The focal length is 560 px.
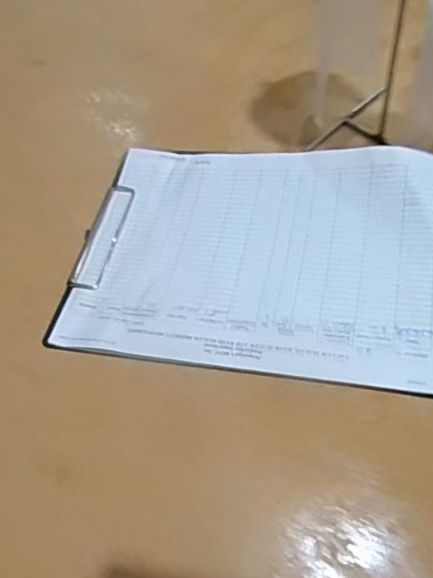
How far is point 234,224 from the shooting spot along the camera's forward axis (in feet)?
1.562

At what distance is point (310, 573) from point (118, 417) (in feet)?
2.157

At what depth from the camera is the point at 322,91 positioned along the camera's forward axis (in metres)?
2.345

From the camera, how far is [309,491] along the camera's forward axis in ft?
4.533

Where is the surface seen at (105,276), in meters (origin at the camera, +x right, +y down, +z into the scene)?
(-0.092, -0.008, 0.462)

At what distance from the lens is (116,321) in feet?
1.404

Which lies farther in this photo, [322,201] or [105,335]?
[322,201]

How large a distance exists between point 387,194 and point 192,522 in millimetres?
1131

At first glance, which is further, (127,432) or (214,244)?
(127,432)

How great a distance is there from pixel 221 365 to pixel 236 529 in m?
1.098

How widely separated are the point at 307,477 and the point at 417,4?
56.79 inches

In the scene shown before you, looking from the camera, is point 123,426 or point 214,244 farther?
point 123,426

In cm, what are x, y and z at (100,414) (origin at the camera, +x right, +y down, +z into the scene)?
(-33.2, 36.3, 155.3)

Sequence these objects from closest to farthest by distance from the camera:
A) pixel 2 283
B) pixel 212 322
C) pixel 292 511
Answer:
pixel 212 322 < pixel 292 511 < pixel 2 283

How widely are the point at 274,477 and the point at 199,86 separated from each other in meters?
1.572

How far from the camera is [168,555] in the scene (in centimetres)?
131.2

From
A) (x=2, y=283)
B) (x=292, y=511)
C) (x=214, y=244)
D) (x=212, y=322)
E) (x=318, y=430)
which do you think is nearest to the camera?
(x=212, y=322)

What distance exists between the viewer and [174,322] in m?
0.421

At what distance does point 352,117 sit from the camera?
2244 millimetres

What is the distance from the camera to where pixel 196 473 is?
55.80 inches

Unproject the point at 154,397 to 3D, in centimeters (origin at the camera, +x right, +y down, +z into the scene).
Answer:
(-17.7, 31.6, 157.0)

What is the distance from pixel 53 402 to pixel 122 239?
4.093 ft

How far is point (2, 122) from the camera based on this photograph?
240.5 centimetres
